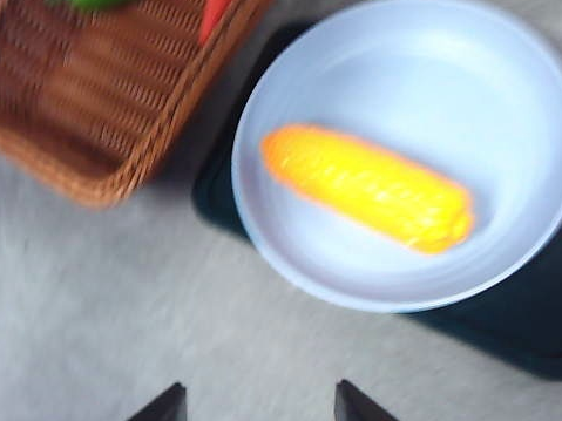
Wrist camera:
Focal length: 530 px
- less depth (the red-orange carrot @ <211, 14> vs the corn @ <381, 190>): The corn
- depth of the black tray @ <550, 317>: 0.295 meters
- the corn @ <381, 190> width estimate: 0.044 meters
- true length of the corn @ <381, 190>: 0.138 meters
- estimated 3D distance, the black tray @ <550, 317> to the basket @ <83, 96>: 0.361 meters
